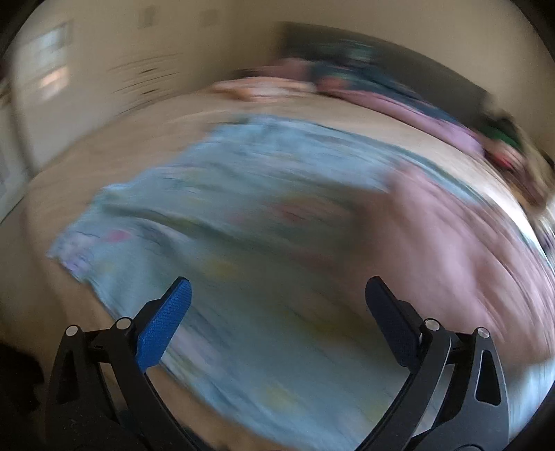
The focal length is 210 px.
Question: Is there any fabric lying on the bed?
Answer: Yes, there is fabric lying on the bed.

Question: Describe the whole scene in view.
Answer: A gripper with two black fingers, tipped with blue pads, reaches toward a bed. A light-blue patterned cloth is spread over a beige surface, with a pinkish piece of fabric on the right and more folded fabric toward the back. The background is blurry, with a pale wall and a dark headboard-like shape.

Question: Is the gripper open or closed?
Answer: The gripper is open, with a wide gap between its two fingers.

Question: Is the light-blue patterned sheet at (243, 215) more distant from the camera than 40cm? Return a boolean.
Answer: False

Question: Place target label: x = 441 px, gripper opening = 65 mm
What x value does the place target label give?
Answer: 441 px

